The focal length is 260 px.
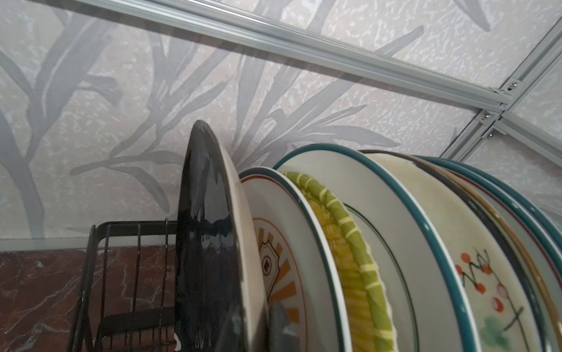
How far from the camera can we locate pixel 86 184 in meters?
0.40

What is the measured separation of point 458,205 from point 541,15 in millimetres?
547

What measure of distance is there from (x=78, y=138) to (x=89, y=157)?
0.03m

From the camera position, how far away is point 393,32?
0.41 m

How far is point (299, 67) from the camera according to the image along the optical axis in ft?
1.30

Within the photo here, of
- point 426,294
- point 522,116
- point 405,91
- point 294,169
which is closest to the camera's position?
point 426,294

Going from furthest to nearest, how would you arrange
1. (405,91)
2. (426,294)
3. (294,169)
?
(405,91) → (294,169) → (426,294)

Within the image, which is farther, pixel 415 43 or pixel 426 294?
pixel 415 43

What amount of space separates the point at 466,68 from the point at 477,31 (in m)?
0.06

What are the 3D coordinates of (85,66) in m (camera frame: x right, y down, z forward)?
(-0.238, -0.124, 0.293)

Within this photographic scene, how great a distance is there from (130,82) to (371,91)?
38.4 centimetres

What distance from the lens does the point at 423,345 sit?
11.9cm

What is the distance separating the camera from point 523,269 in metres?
0.14

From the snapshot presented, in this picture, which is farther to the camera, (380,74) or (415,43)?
(415,43)

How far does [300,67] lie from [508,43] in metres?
0.39

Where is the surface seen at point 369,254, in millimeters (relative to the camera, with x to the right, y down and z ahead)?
(38, 32, 122)

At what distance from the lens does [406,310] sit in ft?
0.42

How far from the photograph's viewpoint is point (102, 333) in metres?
0.31

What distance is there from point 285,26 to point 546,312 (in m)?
0.31

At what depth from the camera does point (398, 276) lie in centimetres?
13.4

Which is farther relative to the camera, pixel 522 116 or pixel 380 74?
pixel 522 116

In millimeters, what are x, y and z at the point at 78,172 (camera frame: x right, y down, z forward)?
(-313, -5, 378)

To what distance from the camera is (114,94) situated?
12.83 inches
